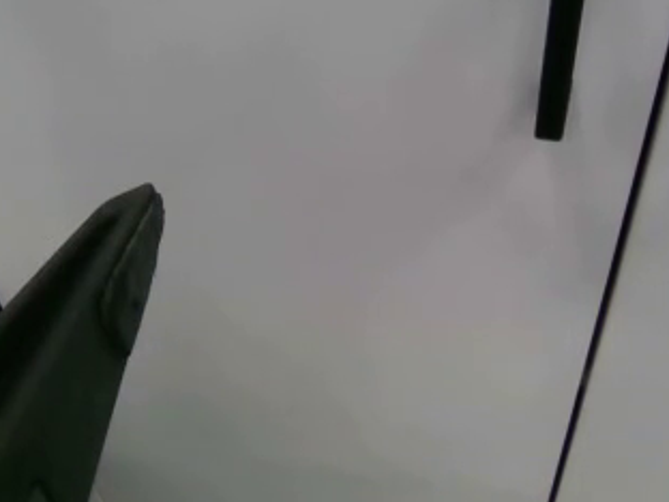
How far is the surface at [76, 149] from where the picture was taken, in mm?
360 mm

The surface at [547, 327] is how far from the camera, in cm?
33.6 cm

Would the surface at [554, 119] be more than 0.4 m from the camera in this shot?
nope

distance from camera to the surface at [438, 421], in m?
0.418 m

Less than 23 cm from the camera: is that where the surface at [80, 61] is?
nope

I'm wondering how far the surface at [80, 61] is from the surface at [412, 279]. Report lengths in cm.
18.5 cm

